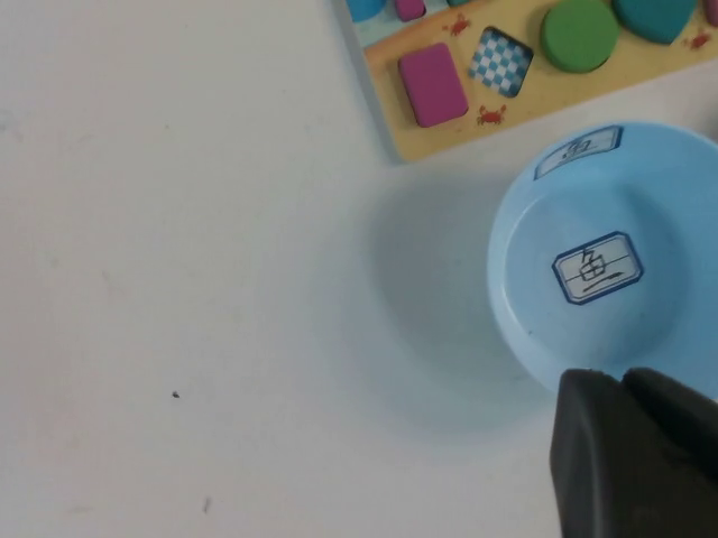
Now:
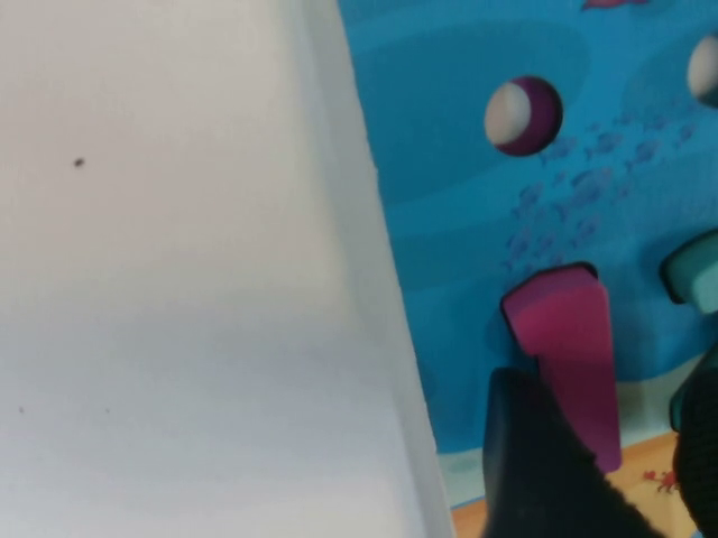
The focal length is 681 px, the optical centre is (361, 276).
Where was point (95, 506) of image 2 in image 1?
[226, 67]
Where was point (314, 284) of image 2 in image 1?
out of view
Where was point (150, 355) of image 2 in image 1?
out of view
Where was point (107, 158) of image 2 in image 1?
out of view
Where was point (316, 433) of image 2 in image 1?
[315, 27]
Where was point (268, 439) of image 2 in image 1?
[296, 31]
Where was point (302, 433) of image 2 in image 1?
[309, 27]
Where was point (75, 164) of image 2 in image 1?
out of view
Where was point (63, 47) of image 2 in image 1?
out of view
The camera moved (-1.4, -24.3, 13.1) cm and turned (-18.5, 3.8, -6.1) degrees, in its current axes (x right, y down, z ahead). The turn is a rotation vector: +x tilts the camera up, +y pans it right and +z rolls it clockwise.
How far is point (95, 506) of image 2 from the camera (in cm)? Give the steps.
Same point in image 1: (226, 67)
Lens distortion: small
With the camera's turn undone = (226, 67) rotated by (18.5, -3.8, 6.1) degrees = (190, -237)
Disparity in y = -237 - 506 = -743 px
Pixels from centre = -237 - 276 = -513 px
Depth = (focal length * move down - pixels from centre * move ahead) / disparity = (681 * (-24.3) - (-513) * 13.1) / (-743) = (-16548.3 - (-6720.3)) / (-743) = -9828 / (-743) = 13.2 cm
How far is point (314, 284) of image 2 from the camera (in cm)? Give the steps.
Same point in image 1: out of view, so can't triangulate
Depth by eye: about 12.4 cm
